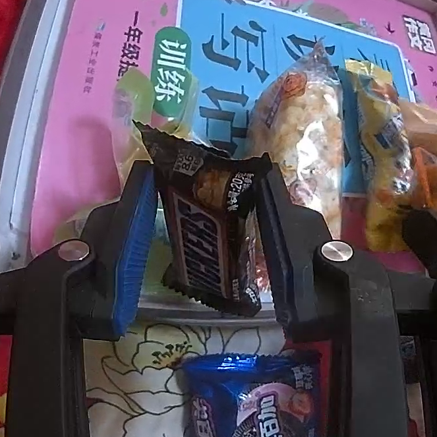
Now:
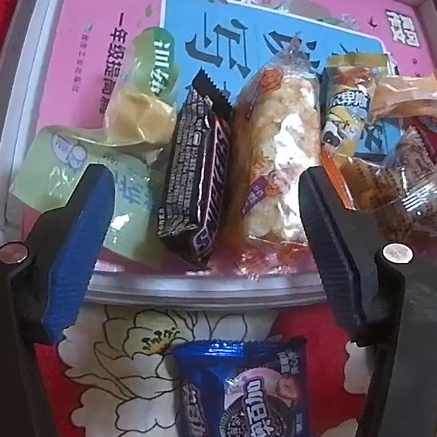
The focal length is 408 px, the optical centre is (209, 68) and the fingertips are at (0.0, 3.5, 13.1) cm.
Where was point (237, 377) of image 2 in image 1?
[250, 392]
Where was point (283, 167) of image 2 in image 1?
[306, 177]
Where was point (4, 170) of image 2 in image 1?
[9, 177]
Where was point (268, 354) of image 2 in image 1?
[281, 369]
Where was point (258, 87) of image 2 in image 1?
[280, 93]
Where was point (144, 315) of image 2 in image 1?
[156, 328]
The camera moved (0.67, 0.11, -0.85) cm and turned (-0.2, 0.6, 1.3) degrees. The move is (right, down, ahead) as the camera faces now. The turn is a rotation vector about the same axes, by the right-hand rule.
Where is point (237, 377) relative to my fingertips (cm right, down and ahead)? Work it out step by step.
Same point in image 1: (250, 392)
Lens distortion: too large to triangulate
Estimated depth ≈ 13.6 cm
Right of the camera ≈ 1.2 cm
Down from the camera ≈ 13.1 cm
From the fingertips = (right, down, depth) - fingertips = (1.2, 13.1, 13.6) - (0.0, 3.5, 13.1) = (1.2, 9.6, 0.5) cm
Between the fingers? no
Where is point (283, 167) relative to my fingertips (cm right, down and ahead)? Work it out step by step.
Same point in image 1: (306, 177)
Lens distortion: too large to triangulate
Estimated depth ≈ 15.6 cm
Right of the camera = (x - centre x) · depth / focal length = (283 - 209) · 15.6 / 408 = 2.8 cm
Down from the camera = (y - centre y) · depth / focal length = (167 - 68) · 15.6 / 408 = 3.8 cm
From the fingertips = (right, down, depth) - fingertips = (2.8, 3.8, 15.6) - (0.0, 3.5, 13.1) = (2.8, 0.3, 2.5) cm
Between the fingers? no
